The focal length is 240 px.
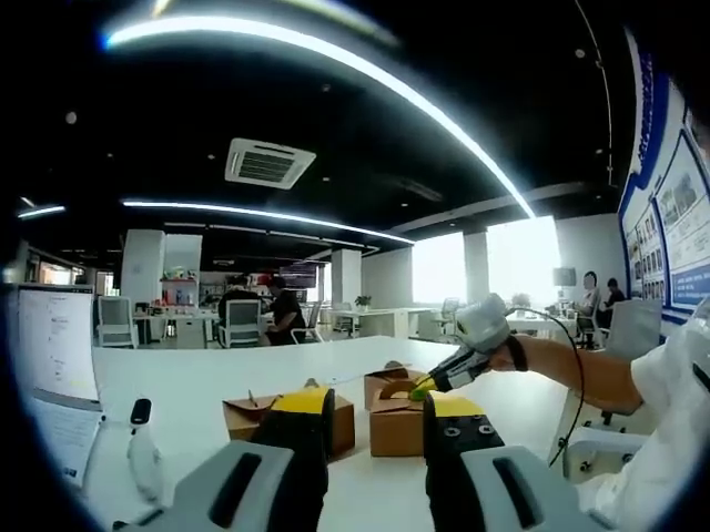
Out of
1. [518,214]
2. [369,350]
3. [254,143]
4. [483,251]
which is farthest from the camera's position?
[483,251]

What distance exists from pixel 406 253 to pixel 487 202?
7.784ft

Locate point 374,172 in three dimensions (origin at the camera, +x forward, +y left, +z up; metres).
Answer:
(2.954, -0.028, 1.564)

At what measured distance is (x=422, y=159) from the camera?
265.4 centimetres

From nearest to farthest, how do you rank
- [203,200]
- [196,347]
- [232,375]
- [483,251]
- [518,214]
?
[232,375]
[196,347]
[203,200]
[518,214]
[483,251]

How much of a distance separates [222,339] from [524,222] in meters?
5.41

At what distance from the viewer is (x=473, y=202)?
388.6 centimetres

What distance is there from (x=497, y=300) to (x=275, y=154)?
7.919 ft

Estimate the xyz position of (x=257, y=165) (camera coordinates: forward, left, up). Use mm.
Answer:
(2083, 1247, 1311)

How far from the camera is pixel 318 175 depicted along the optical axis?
9.554 feet

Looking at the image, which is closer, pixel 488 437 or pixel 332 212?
pixel 488 437

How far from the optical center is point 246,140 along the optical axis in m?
1.62

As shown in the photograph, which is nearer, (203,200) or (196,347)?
(196,347)

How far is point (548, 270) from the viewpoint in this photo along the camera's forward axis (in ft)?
11.39

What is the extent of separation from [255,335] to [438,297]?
12.988 feet

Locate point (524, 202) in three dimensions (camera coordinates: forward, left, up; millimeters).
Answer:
(3043, -2467, 1360)

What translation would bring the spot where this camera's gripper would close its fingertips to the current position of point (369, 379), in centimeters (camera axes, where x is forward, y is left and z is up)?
(33.8, 0.2, -14.6)

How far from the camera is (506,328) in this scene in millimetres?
308

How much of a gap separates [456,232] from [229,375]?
517.1 centimetres

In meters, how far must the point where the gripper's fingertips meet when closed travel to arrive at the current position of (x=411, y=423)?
0.22

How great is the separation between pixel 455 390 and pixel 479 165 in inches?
125.16

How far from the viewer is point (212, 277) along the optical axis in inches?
194.86

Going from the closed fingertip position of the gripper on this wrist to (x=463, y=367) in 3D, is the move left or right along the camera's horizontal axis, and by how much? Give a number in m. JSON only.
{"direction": "right", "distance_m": 0.137}

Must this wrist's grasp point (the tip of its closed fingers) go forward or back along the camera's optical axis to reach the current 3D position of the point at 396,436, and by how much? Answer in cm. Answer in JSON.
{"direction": "forward", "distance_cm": 16.0}

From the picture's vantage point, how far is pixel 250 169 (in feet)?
6.90

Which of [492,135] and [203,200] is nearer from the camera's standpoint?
[492,135]

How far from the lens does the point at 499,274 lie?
424.0cm
